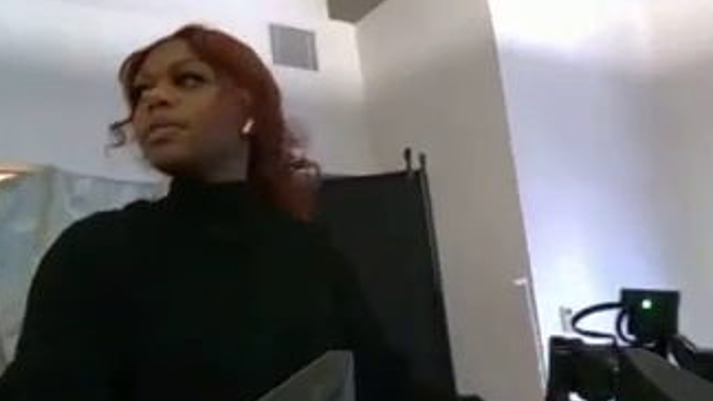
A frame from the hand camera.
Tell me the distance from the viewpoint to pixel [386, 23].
about 4.10 meters
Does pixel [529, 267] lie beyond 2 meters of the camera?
yes
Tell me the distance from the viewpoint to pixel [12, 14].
about 3.15 meters
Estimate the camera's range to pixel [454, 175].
about 3.59 meters
